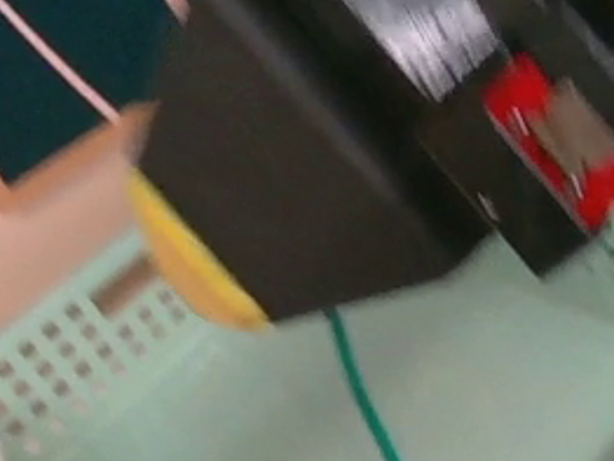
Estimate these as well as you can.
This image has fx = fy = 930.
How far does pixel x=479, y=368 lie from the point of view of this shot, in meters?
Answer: 0.452 m
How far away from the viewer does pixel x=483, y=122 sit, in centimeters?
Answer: 10.5 cm
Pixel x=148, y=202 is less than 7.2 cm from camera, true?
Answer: no
